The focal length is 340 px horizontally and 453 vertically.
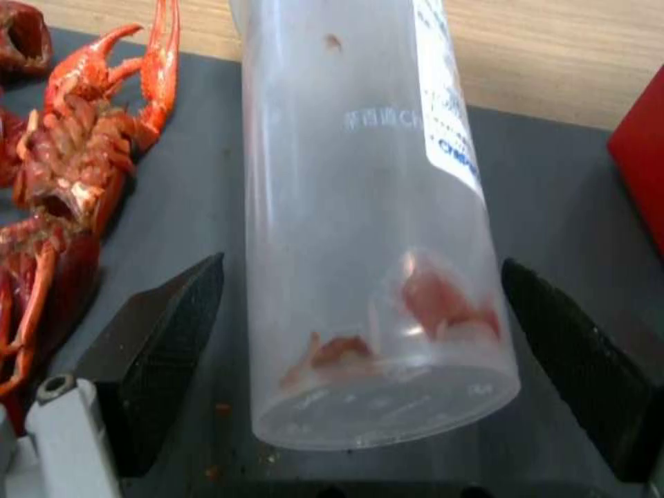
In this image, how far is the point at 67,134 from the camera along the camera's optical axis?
0.11 metres

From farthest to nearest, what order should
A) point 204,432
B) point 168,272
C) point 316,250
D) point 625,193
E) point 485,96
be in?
point 485,96, point 625,193, point 168,272, point 204,432, point 316,250

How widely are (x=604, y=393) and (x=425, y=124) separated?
6.2 centimetres

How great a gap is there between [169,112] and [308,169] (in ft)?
0.39

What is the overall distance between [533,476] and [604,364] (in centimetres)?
4.1

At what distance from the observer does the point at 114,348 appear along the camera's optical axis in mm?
73

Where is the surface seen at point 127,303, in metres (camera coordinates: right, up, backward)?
(-0.054, -0.011, -0.088)

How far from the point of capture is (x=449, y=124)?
73 millimetres

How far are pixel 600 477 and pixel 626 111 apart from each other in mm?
190

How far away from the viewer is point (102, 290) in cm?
11.4

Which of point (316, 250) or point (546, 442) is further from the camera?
point (546, 442)

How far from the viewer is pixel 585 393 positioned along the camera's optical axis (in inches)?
3.21

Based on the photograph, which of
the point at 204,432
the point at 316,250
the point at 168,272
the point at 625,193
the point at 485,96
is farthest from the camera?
the point at 485,96

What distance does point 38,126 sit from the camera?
116 mm

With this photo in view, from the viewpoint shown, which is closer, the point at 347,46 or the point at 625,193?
the point at 347,46

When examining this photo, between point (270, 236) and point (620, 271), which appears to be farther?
point (620, 271)

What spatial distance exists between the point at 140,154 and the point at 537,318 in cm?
16.0

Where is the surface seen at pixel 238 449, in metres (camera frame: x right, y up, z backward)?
(-0.027, -0.044, -0.097)

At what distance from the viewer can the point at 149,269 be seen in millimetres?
120

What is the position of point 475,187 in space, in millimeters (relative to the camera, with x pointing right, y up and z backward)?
(31, 10, -73)

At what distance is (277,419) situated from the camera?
0.225ft

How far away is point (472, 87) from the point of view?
0.21 m

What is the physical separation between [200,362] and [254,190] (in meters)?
0.05
